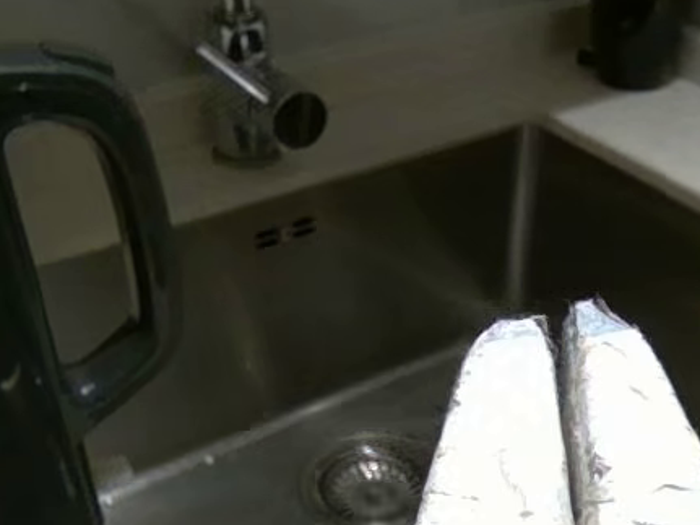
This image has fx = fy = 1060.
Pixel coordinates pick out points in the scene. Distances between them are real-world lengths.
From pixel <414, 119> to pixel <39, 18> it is 29.4 centimetres.
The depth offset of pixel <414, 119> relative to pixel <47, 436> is 43.7 centimetres.
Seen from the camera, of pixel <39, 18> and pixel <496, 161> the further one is pixel <496, 161>.
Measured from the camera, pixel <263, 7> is 77.5 centimetres away.
